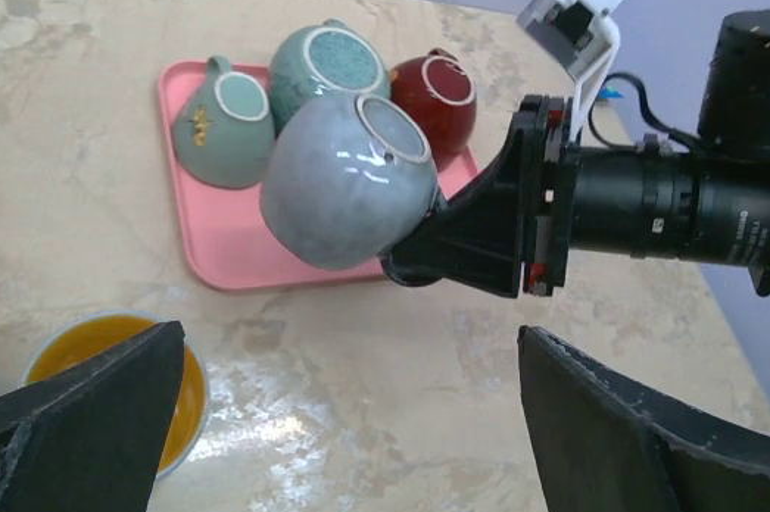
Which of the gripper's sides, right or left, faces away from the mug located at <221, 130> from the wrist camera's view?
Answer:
right
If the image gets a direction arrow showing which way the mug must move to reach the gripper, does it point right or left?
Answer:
right
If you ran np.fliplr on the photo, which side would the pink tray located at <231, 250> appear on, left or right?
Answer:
right
